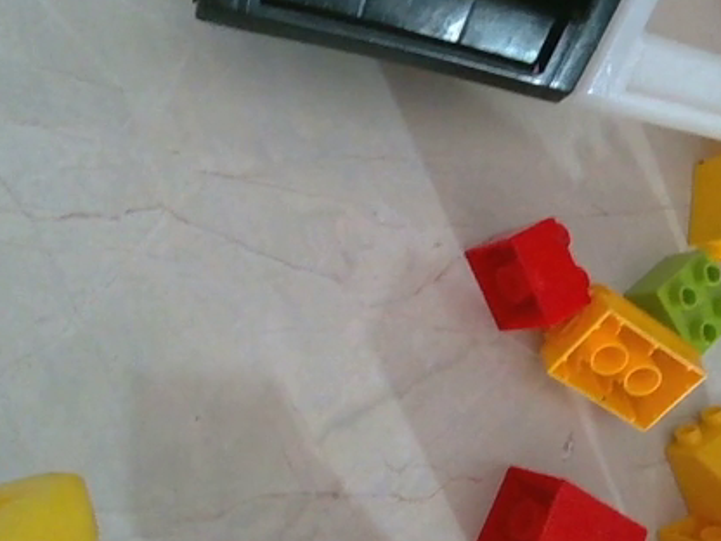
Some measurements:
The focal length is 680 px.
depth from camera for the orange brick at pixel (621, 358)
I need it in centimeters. 22.7 centimeters.
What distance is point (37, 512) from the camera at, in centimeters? 8.5 centimeters.
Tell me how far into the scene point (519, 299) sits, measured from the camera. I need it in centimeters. 22.5 centimeters.
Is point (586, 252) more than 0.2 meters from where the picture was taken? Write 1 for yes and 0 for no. 1
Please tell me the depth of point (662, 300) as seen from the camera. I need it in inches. 9.7 inches.
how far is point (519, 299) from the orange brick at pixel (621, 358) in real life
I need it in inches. 1.6 inches.
